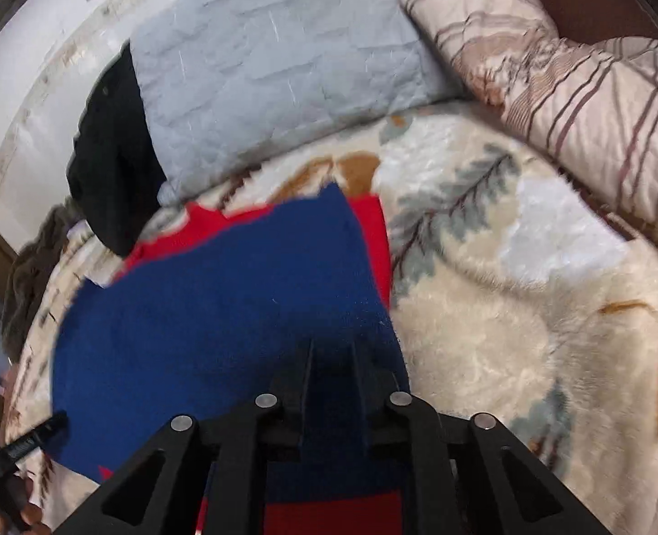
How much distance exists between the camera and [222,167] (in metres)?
0.327

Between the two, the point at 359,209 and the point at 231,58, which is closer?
the point at 359,209

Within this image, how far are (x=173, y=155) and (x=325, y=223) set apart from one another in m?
0.268

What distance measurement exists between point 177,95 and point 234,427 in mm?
396

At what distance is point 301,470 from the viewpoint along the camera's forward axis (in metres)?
0.099

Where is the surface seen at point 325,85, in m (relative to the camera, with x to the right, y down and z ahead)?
(-0.004, -0.220, 0.285)

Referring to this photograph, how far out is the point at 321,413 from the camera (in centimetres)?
11.2

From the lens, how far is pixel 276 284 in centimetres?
16.2

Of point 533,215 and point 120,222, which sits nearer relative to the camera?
point 533,215

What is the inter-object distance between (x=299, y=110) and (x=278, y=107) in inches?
1.04

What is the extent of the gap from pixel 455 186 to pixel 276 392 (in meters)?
0.190

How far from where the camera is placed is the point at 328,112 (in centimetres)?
30.4

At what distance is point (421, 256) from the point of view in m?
0.168

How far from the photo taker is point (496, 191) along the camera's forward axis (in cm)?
16.9

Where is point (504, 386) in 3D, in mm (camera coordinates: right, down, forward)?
(81, 54, 101)

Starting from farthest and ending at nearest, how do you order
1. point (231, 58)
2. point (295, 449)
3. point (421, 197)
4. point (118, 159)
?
point (118, 159) > point (231, 58) > point (421, 197) > point (295, 449)

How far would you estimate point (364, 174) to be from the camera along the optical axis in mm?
238

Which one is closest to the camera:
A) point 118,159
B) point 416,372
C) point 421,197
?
point 416,372

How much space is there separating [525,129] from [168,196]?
46.4cm

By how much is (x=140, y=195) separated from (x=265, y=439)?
429mm

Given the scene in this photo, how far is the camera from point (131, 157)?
1.045 feet

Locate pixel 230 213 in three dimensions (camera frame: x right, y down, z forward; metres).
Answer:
(-0.098, -0.053, 0.261)

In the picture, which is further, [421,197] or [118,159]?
[118,159]
